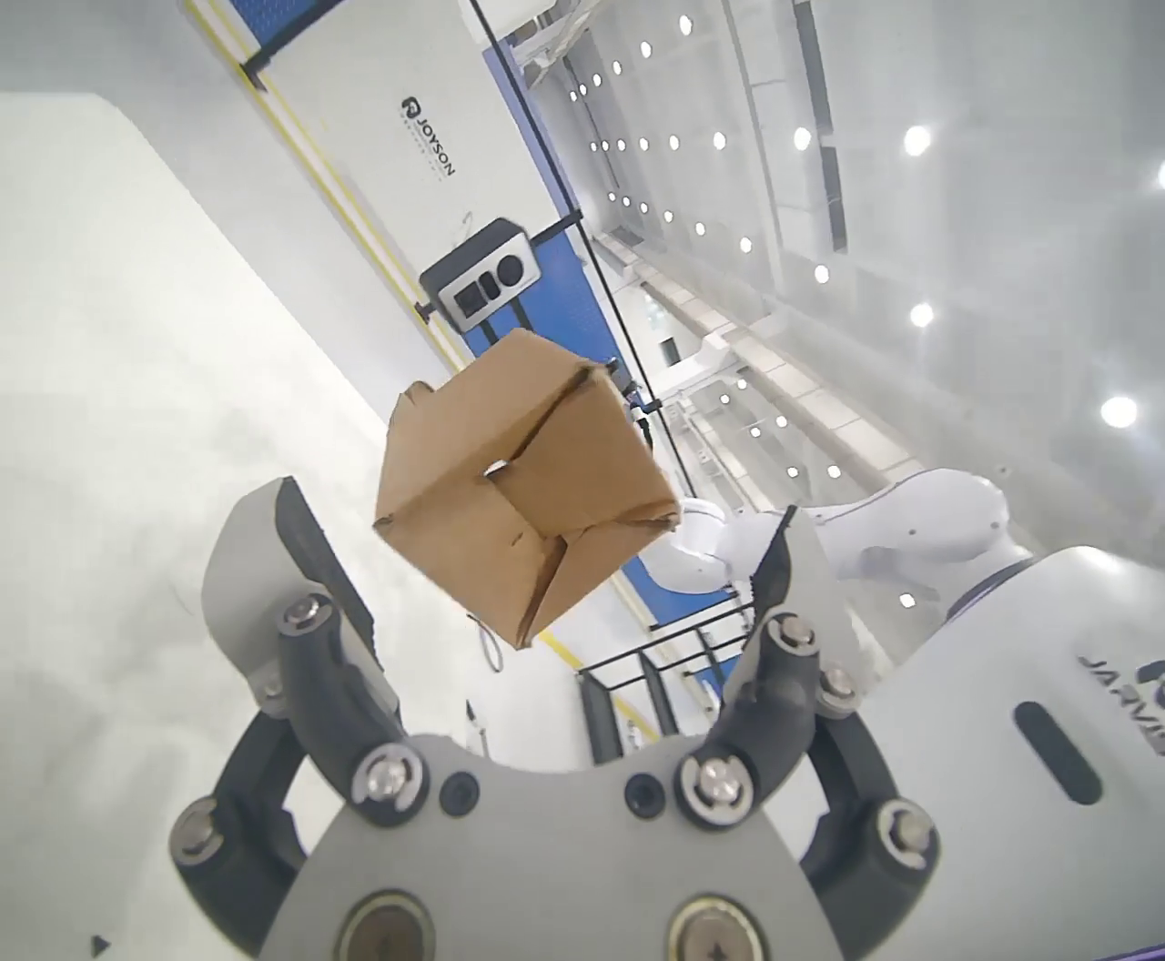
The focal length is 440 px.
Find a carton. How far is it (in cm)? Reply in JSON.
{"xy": [521, 488], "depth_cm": 15.3}
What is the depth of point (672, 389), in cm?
571.7
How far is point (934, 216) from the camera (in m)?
3.455
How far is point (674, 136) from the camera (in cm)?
556.7
